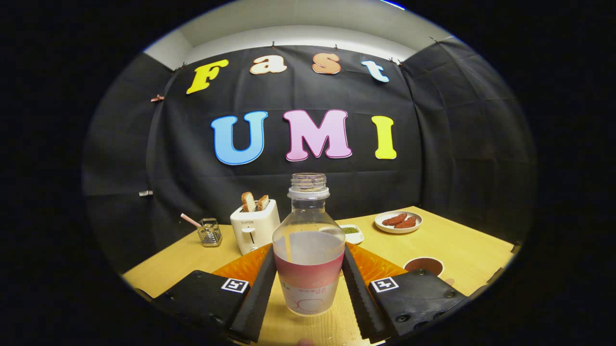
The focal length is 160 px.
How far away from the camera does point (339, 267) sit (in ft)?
0.37

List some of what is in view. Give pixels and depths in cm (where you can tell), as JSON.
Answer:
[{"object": "white toaster", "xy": [254, 226], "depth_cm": 36.9}, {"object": "dark brown cup", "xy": [424, 265]}, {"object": "small glass holder", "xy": [210, 232]}, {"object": "clear plastic bottle", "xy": [308, 226]}, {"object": "wooden table", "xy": [462, 245]}]

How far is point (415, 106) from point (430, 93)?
0.675ft

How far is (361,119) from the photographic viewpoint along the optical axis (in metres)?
0.81

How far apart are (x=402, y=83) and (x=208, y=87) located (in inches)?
55.44

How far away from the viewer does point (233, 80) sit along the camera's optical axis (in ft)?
2.17

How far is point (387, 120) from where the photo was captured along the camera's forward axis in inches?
33.46

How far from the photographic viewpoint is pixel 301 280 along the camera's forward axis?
10.1 centimetres

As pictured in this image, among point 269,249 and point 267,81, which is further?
point 267,81

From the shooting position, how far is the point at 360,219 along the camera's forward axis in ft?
2.15

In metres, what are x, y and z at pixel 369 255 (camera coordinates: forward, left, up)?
(0.110, -0.047, -0.072)

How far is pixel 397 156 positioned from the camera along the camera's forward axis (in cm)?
86.8

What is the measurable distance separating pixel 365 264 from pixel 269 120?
78.4 cm

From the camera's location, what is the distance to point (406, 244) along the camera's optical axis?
38.4cm

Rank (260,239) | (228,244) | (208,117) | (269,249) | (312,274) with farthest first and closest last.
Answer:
(208,117), (228,244), (260,239), (269,249), (312,274)

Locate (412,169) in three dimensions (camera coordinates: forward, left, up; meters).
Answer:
(0.900, -0.661, 0.070)

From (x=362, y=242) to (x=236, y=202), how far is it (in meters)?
0.60

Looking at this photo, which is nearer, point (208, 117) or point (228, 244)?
point (228, 244)
